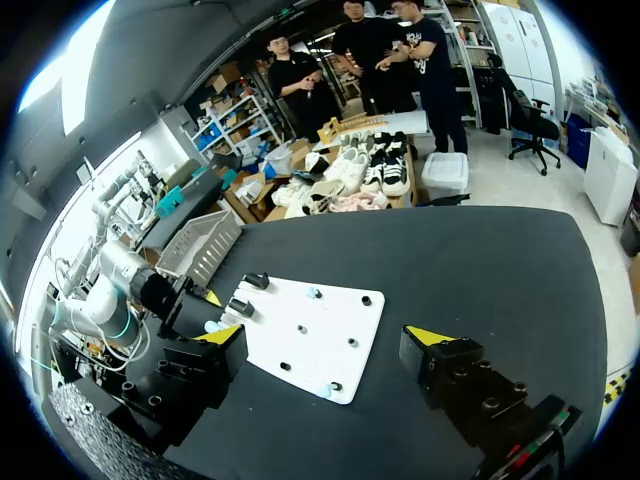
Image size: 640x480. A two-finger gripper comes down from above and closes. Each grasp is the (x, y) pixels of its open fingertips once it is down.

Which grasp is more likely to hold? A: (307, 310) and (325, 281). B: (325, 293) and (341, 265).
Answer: A

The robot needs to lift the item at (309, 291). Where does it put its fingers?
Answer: [[304, 298], [327, 291]]

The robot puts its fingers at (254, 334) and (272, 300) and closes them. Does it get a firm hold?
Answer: No

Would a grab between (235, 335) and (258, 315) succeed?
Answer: No

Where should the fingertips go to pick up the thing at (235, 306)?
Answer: [[240, 320], [251, 300]]

